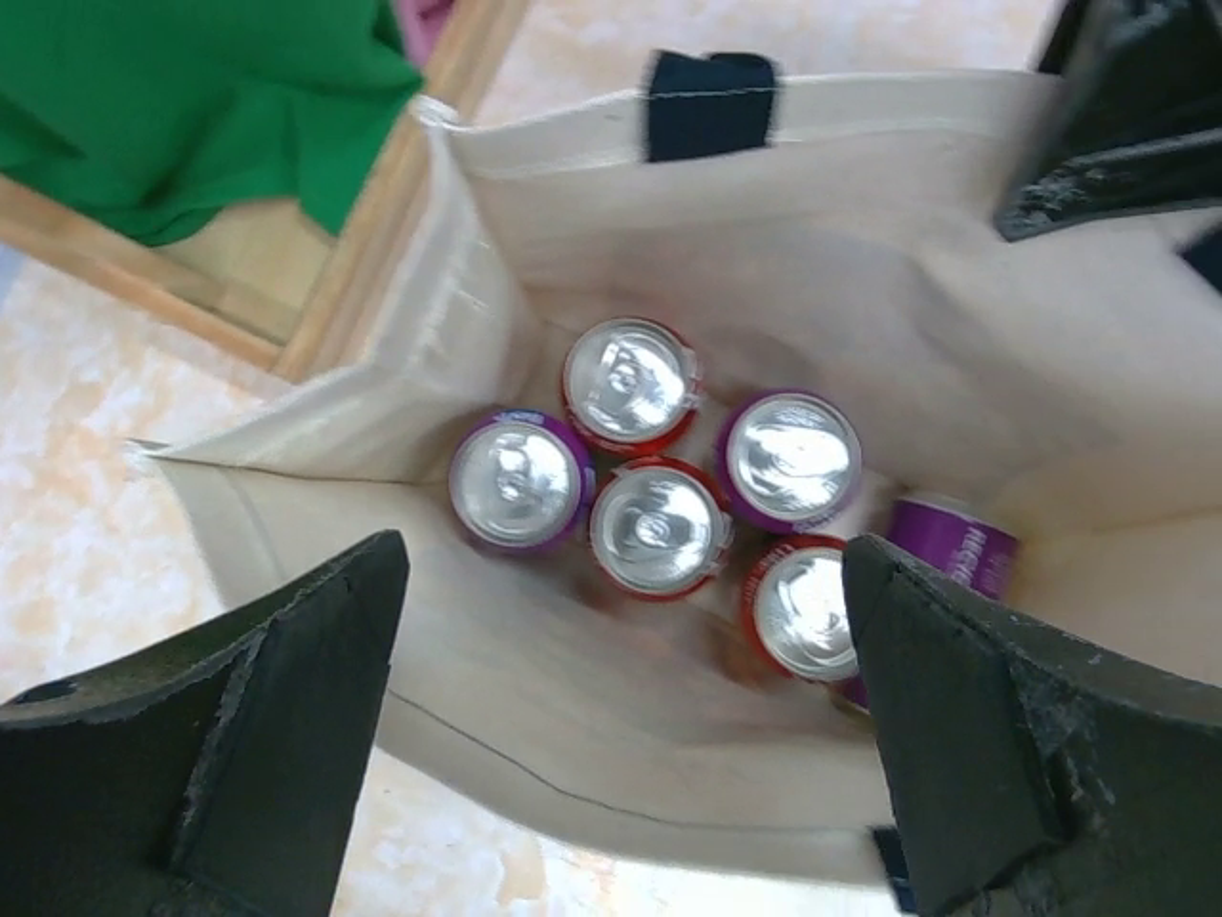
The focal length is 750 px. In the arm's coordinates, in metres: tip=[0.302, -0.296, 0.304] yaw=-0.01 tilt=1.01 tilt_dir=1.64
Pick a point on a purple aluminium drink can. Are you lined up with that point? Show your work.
Purple aluminium drink can: pixel (936, 526)
Where the gripper would land if it went straight down: (680, 556)
Offset right in the image ≈ 0.121 m
Offset up in the image ≈ 0.014 m
Image right, in the arm's axes = (cos(yaw), sin(yaw)) = (cos(-0.01), sin(-0.01)) = (1.000, -0.010)
Image up, in the arm's axes = (-sin(yaw), cos(yaw)) = (0.010, 1.000)
Move = offset right · image right + offset up · image up = 0.121 · (1.000, -0.010) + 0.014 · (0.010, 1.000) = (0.121, 0.013) m
Goal = tip + move = (0.302, -0.296) + (0.121, 0.013) = (0.423, -0.283) m
Length of the move = √(0.121² + 0.013²) = 0.122 m
Lined up (within 0.02 m)? 0.122 ≥ 0.02, so no
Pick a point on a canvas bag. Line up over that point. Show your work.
Canvas bag: pixel (1033, 381)
Where the gripper would land if it went straight down: (680, 556)
Offset right in the image ≈ 0.140 m
Offset up in the image ≈ 0.068 m
Image right, in the arm's axes = (cos(yaw), sin(yaw)) = (cos(-0.01), sin(-0.01)) = (1.000, -0.010)
Image up, in the arm's axes = (-sin(yaw), cos(yaw)) = (0.010, 1.000)
Move = offset right · image right + offset up · image up = 0.140 · (1.000, -0.010) + 0.068 · (0.010, 1.000) = (0.141, 0.067) m
Goal = tip + move = (0.302, -0.296) + (0.141, 0.067) = (0.443, -0.229) m
Length of the move = √(0.141² + 0.067²) = 0.156 m
Lined up before the move (within 0.02 m)? 0.156 ≥ 0.02, so no
